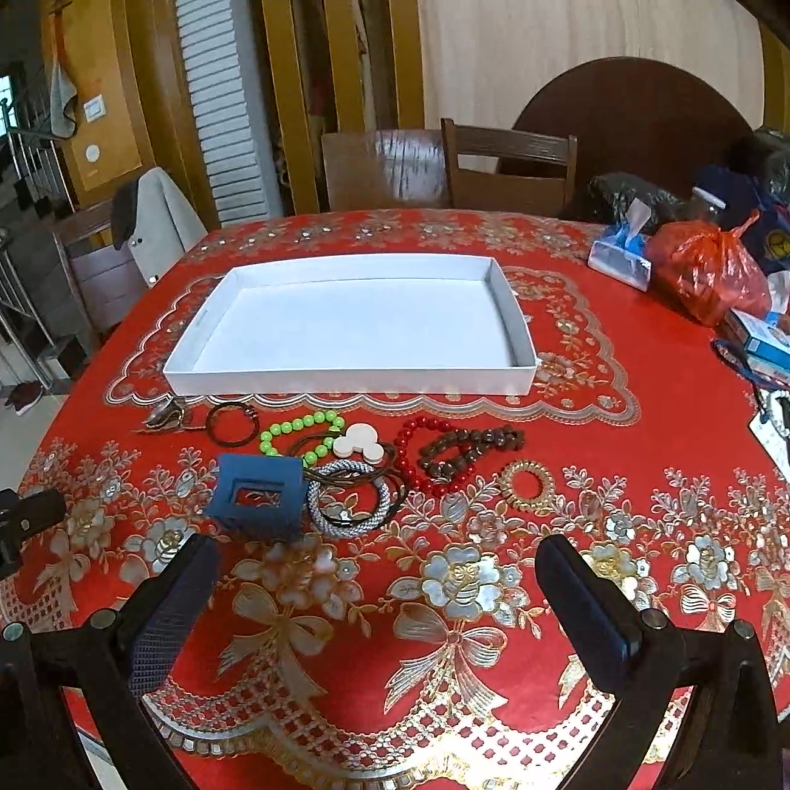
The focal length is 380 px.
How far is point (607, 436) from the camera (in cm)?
27.1
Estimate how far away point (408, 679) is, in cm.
17.8
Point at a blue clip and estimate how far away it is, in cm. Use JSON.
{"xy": [278, 476], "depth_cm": 24.1}
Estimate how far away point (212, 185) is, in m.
0.954
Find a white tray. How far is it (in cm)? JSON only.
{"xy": [393, 322], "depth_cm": 37.7}
